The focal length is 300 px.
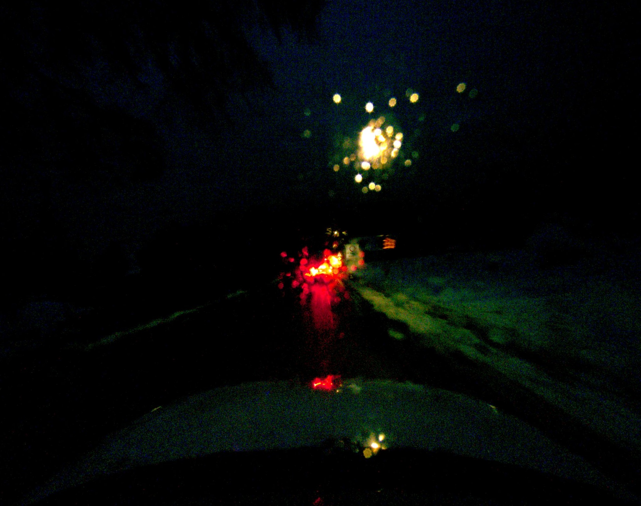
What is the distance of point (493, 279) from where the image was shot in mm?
18674

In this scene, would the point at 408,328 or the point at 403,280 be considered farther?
the point at 403,280

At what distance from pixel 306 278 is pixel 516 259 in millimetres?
22152

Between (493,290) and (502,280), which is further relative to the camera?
(502,280)

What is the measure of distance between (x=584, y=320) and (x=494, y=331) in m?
2.91

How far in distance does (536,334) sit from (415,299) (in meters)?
6.51

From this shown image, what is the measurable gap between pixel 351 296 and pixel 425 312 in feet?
66.4

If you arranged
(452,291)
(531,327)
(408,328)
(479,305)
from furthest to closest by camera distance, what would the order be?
(452,291)
(479,305)
(531,327)
(408,328)

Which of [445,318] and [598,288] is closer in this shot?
[445,318]

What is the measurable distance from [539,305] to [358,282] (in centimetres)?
1407

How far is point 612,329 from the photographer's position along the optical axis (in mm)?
6928

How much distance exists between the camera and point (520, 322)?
808 centimetres

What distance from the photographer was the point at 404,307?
32.3 ft

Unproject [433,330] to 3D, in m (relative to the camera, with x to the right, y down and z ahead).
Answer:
(2.57, 1.73, 6.86)

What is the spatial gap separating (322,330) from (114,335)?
649 cm

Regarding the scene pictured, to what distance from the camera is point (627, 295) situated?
33.2ft

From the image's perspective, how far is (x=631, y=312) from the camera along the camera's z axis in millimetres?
8152

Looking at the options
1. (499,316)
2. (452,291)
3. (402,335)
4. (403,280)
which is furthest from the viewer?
(403,280)

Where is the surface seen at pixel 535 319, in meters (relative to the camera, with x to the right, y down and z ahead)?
(6.08, 1.87, 8.56)

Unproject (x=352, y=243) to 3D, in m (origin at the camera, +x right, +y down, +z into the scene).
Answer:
(3.09, -0.89, 28.92)

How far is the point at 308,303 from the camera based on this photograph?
12.3 metres

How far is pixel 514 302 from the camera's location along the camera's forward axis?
11247 mm

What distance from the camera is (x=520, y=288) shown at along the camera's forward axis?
14230 millimetres
